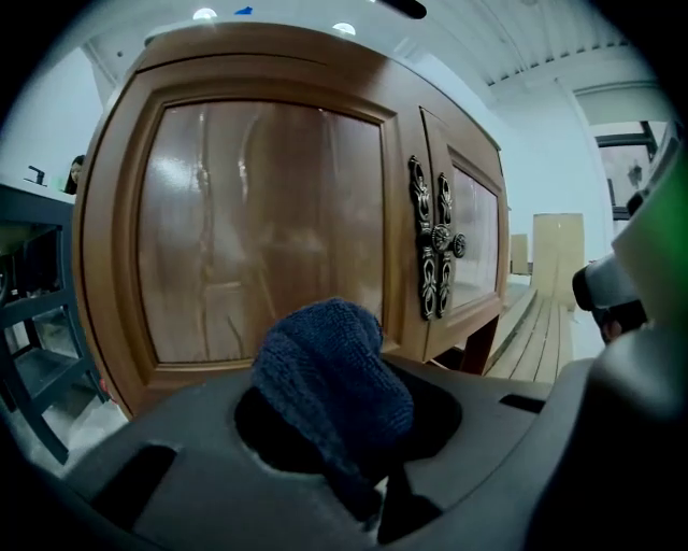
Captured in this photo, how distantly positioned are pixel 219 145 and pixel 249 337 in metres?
0.12

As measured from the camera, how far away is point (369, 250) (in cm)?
11.9

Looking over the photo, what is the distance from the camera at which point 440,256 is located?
0.464ft

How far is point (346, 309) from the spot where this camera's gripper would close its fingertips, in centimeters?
4.4

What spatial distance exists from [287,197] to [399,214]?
0.08 meters

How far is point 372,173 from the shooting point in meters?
0.11

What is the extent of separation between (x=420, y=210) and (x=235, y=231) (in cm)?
13.4

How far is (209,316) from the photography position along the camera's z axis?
80mm

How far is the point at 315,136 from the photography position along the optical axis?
93 mm

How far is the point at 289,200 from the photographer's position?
0.306ft

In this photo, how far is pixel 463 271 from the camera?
0.18 meters

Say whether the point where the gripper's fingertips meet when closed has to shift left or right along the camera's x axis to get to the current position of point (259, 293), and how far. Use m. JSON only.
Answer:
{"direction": "left", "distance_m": 0.060}

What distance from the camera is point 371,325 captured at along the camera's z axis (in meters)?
0.10

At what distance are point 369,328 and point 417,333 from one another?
70 millimetres

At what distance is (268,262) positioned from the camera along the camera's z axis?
0.09m

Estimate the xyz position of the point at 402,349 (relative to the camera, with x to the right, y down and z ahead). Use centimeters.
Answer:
(5.3, 6.9, 13.5)

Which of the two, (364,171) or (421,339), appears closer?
(364,171)

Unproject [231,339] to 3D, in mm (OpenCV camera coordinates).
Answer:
(-71, 42, 87)

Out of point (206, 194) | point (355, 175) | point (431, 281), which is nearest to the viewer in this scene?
point (206, 194)

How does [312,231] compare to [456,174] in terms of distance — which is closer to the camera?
[312,231]

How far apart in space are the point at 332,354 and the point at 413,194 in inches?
5.14

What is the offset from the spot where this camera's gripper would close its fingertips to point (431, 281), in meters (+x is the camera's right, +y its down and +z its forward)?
(0.069, -0.046, 0.024)

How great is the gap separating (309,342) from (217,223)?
8.5 cm

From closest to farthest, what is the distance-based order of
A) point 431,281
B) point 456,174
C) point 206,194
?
1. point 206,194
2. point 431,281
3. point 456,174

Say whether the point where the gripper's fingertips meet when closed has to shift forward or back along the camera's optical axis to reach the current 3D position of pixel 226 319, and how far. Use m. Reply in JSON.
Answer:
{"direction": "back", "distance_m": 0.025}

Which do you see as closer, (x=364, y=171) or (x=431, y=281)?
(x=364, y=171)

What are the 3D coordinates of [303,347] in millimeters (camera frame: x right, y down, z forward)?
(-21, 38, 78)
